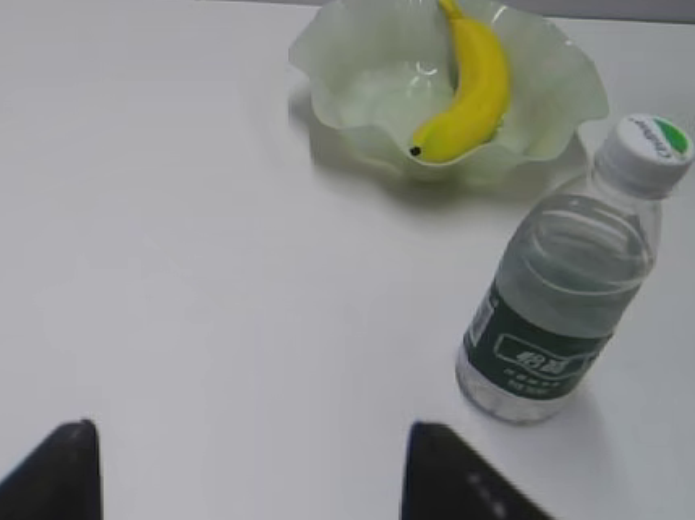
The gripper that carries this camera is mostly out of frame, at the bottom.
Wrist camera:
<question>Report the depth value at the bottle at pixel <579, 258>.
a. 19.3 cm
b. 11.0 cm
c. 33.6 cm</question>
<answer>c</answer>
<question>If you want to line up with the bottle at pixel <579, 258>, is it a left or a right move?
a. right
b. left</question>
<answer>a</answer>
